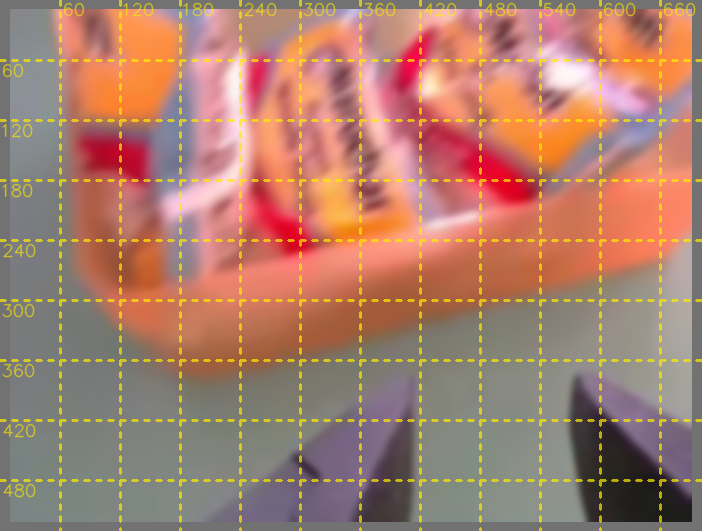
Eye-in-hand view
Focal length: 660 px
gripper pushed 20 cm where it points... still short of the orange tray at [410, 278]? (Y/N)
N
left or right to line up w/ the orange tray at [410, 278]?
Left
